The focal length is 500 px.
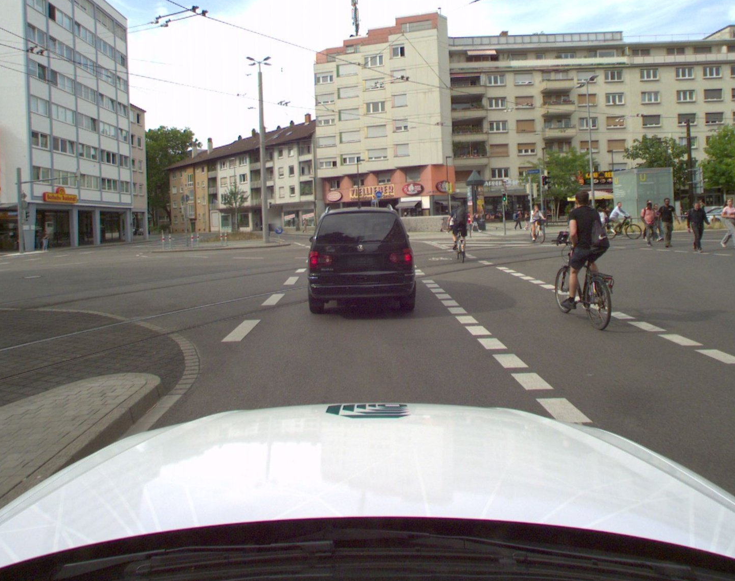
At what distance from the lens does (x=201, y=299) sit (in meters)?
10.2

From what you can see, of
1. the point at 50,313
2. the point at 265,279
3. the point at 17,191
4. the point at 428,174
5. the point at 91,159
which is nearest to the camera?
the point at 50,313

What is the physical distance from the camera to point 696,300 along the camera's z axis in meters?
8.52

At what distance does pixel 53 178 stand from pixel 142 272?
31.9m

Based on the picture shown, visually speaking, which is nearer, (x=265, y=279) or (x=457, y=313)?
(x=457, y=313)

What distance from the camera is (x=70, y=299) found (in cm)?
1132

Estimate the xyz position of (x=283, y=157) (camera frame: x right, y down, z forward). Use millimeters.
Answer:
(-12291, -19079, 69813)

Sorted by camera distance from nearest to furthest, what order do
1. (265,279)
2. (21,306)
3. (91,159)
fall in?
(21,306), (265,279), (91,159)

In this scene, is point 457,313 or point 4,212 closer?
point 457,313

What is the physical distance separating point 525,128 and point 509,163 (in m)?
4.56

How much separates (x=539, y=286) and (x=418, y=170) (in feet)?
153

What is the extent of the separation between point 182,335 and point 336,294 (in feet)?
7.23

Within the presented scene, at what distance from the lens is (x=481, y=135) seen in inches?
2194

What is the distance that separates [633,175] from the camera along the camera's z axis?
3701cm

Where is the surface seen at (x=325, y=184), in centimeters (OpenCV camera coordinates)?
(-572, -1428, 6581)

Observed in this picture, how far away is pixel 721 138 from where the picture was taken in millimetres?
39695

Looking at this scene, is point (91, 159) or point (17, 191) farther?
point (91, 159)

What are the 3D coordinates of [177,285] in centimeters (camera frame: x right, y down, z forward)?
(-498, -16, 1302)

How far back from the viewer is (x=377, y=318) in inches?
306

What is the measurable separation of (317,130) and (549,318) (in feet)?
197

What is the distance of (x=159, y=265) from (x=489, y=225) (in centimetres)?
4011

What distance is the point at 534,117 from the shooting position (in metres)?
56.4

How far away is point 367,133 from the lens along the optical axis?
186 feet
